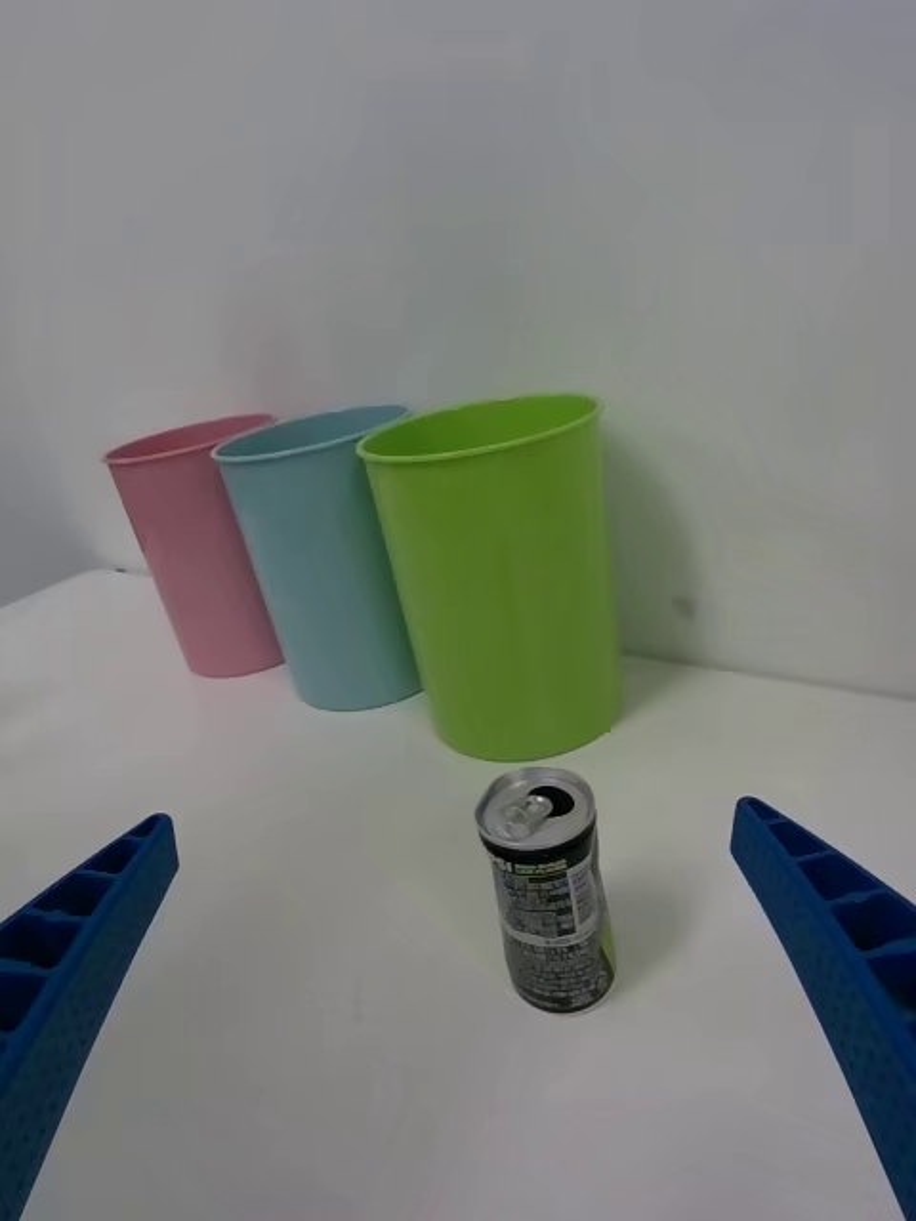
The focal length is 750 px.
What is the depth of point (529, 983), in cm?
34.0
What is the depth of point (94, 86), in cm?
69.2
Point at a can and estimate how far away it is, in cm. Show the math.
Location: (546, 918)
Edges: (530, 768), (561, 1014)
Size in pixels = √((561 - 530)² + (1014 - 768)²) = 248 px
Real size ≈ 11.3 cm
Distance from the camera = focal length · real size / size in pixels = 750 · 11.3 / 248 = 34.2 cm
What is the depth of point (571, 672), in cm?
49.7
